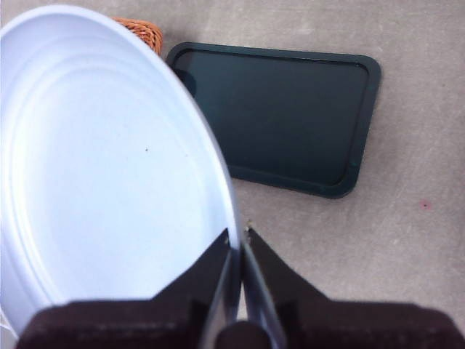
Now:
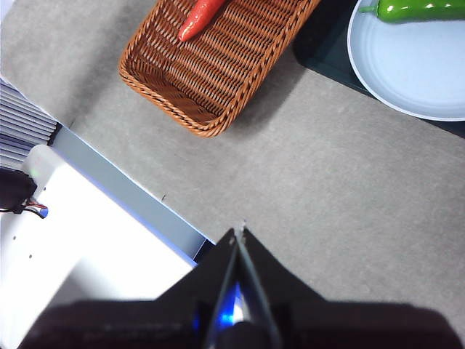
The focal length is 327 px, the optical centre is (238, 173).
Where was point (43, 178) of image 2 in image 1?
out of view
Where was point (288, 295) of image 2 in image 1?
on the gripper
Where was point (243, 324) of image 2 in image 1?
on the gripper
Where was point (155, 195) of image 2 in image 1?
hidden
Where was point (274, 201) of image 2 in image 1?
hidden
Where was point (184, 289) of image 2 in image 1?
on the gripper
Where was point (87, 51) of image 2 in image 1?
out of view
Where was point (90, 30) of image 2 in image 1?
out of view
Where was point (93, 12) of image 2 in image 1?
out of view
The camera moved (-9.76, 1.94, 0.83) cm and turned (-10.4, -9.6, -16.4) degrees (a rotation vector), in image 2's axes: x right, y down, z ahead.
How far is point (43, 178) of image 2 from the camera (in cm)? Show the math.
In image 1: out of view, so can't triangulate
Depth by eye ≈ 57.8 cm
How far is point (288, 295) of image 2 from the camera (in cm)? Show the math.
In image 1: it moves with the camera, so can't triangulate
Depth by eye ≈ 8.1 cm
